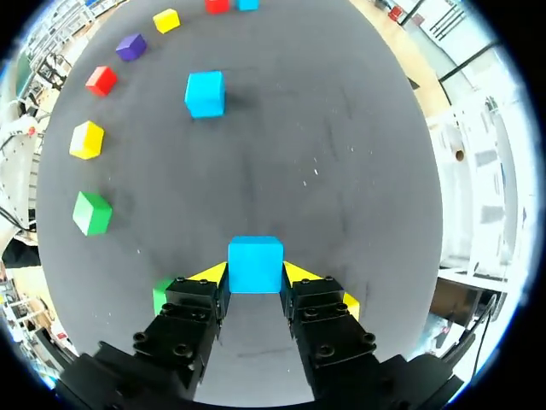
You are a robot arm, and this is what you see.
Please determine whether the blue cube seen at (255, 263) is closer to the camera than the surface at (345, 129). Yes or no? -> yes
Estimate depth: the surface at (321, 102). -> I'd estimate 162 mm.
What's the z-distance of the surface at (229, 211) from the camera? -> Maybe 147 mm.
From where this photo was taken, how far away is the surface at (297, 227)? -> Somewhere near 151 mm.
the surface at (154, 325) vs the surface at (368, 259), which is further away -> Probably the surface at (368, 259).
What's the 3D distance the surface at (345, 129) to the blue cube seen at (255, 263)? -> About 157 mm.
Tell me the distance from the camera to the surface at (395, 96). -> About 178 mm from the camera.
